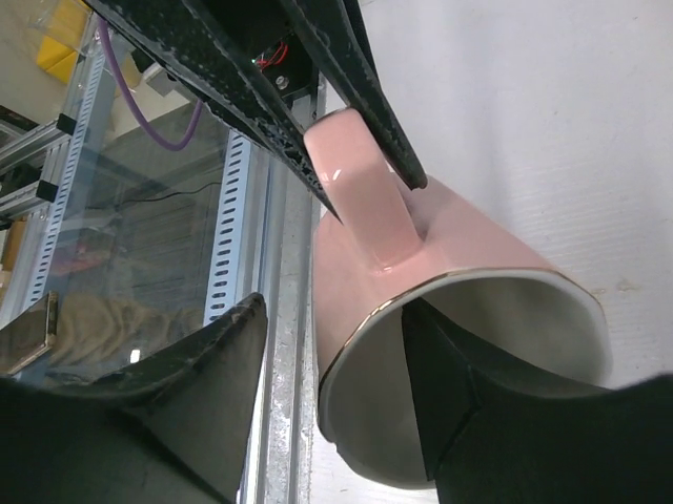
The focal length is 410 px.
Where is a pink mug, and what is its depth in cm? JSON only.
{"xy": [401, 246], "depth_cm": 9.8}
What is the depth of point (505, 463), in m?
0.06
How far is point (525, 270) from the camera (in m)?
0.09
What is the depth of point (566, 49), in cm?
28.1
